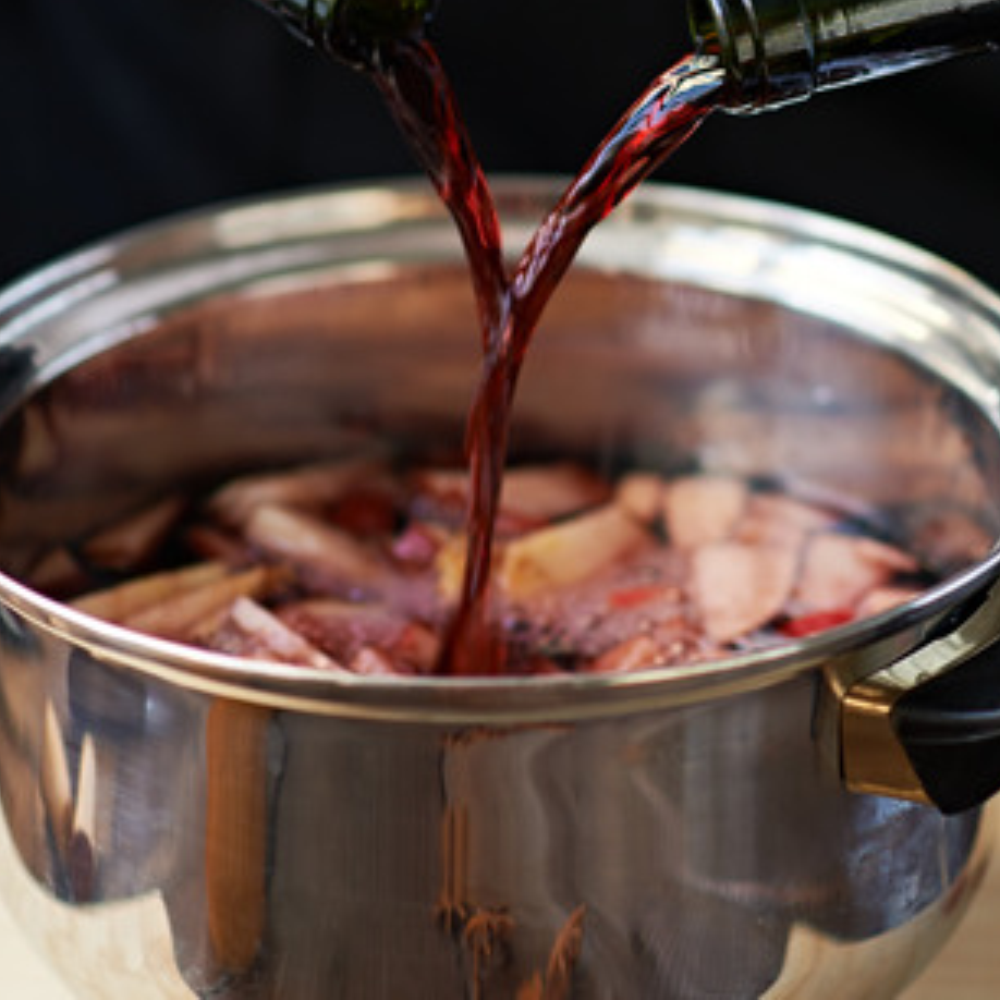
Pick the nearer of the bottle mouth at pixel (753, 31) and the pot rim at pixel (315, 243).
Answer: bottle mouth
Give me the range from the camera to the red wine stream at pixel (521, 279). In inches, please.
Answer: 29.6
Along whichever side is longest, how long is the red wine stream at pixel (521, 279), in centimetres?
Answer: 12.4
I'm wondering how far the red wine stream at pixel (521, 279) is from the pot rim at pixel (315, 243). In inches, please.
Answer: 3.3
